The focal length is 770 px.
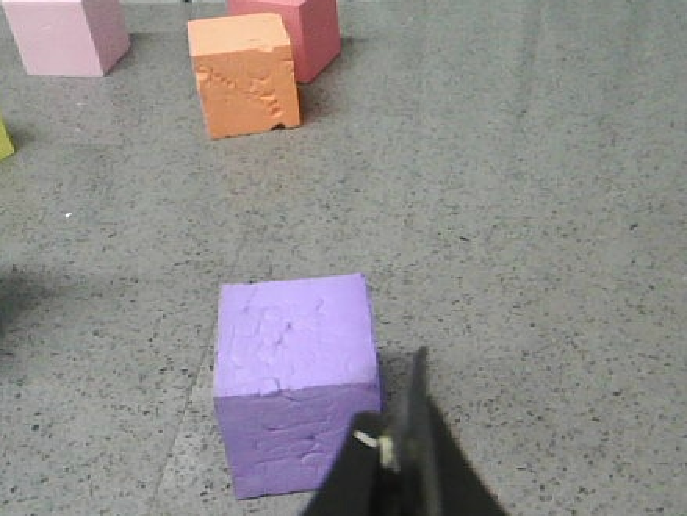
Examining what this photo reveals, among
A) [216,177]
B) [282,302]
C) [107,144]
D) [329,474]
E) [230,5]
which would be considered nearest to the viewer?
[329,474]

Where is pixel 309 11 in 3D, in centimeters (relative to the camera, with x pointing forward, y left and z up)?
(56.1, 2.5, 17.8)

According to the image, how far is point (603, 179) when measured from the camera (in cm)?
45.8

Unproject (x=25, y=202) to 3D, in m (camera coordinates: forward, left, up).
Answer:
(0.481, 0.192, 0.034)

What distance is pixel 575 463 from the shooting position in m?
0.304

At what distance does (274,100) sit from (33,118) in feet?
0.599

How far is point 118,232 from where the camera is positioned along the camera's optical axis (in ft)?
1.475

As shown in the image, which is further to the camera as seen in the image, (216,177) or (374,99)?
(374,99)

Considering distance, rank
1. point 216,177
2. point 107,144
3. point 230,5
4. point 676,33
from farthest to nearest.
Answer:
point 676,33 → point 230,5 → point 107,144 → point 216,177

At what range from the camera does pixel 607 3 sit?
0.668m

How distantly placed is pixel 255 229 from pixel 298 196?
3.9cm

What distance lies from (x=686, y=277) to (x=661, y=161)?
0.366 ft

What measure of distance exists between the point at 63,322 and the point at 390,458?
33.0 centimetres

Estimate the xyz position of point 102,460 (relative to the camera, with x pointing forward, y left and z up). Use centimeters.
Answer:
(32.5, 9.9, -8.3)

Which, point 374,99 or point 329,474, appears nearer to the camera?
point 329,474

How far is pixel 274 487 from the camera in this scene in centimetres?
30.1

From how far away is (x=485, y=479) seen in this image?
0.302m

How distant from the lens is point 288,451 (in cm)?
28.8

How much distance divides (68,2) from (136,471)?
0.394 meters

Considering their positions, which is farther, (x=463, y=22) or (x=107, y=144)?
(x=463, y=22)

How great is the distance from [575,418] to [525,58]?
35.5 cm

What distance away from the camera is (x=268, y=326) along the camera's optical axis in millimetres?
294

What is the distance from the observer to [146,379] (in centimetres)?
35.8
